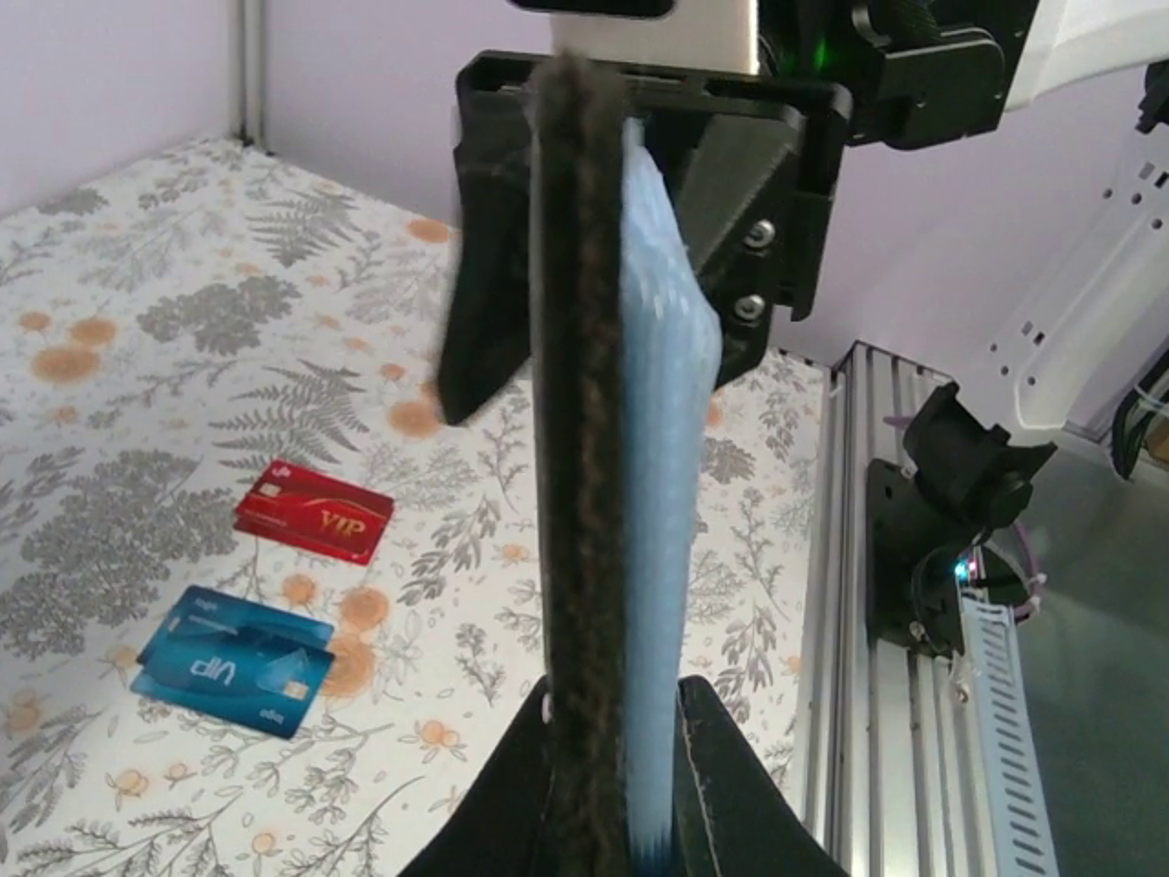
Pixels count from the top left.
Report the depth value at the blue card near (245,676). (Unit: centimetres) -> 41.4 centimetres
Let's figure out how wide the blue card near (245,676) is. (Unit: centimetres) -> 4.9 centimetres
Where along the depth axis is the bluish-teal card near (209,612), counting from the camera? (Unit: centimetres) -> 43.5 centimetres
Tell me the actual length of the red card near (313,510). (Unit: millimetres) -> 89 millimetres
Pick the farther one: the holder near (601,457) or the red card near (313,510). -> The red card
